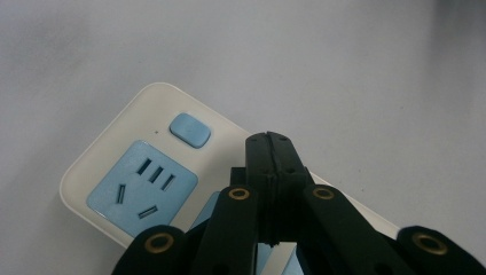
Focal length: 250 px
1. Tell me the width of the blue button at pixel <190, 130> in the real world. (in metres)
0.012
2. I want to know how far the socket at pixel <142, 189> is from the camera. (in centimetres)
10.8
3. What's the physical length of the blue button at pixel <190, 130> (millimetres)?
19
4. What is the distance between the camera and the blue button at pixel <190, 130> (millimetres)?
119
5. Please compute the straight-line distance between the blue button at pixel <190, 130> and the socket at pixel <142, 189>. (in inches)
1.3
